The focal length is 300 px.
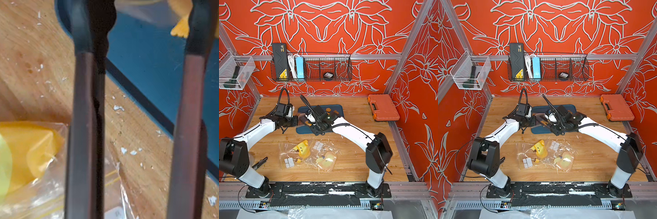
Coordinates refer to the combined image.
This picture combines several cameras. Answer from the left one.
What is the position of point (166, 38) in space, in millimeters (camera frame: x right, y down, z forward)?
(48, -55, 249)

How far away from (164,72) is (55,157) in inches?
4.23

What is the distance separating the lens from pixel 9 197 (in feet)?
0.769

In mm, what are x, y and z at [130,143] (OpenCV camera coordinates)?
(18, 26, 250)

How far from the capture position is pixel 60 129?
24.0cm

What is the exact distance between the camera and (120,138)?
25.1cm

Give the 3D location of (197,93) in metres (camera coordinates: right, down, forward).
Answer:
(0.025, -0.004, 0.083)

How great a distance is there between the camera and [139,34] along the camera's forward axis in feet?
0.825

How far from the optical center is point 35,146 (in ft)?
0.752

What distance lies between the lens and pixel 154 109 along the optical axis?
0.804 ft

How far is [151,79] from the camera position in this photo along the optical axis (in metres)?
0.248

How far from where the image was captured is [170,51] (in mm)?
248

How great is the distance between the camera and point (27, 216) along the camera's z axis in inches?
9.34
